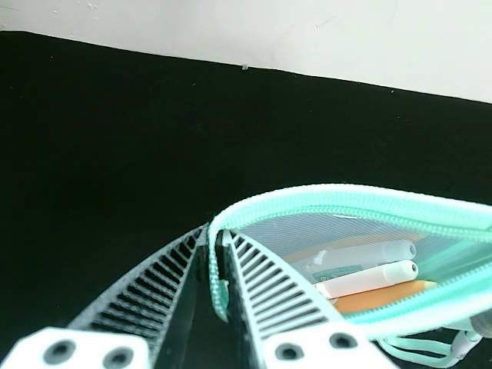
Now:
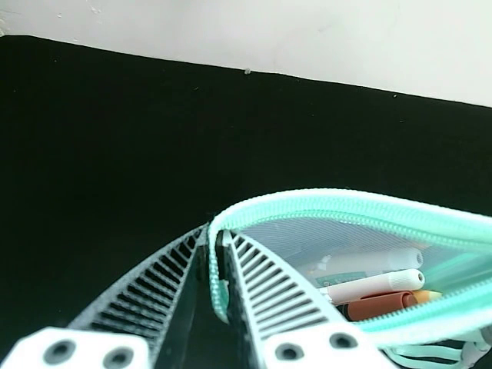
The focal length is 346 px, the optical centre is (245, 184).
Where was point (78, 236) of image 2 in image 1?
[76, 232]
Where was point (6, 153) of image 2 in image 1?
[3, 150]
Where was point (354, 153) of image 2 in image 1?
[352, 148]
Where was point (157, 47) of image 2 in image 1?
[154, 43]
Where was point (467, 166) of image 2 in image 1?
[463, 161]
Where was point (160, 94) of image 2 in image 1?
[157, 90]
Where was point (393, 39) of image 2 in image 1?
[390, 35]
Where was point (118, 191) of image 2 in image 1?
[116, 187]
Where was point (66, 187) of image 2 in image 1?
[64, 184]
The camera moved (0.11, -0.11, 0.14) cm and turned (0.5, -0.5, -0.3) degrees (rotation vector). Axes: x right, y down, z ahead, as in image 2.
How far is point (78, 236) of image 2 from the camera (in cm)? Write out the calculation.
Match in image 1: (76, 232)
Lens distortion: small
Corrected for the turn = (76, 232) rotated by (-0.5, 0.5, 0.3) degrees = (79, 234)
Shift in y = 234 - 236 = -2 px, too small to triangulate
Depth by eye ≈ 31.5 cm
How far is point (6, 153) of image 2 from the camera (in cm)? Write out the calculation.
Match in image 1: (3, 150)
Lens distortion: small
Corrected for the turn = (3, 150) rotated by (-0.5, 0.5, 0.3) degrees = (8, 152)
Shift in x = 8 - 6 = 2 px, too small to triangulate
Depth by eye ≈ 33.8 cm
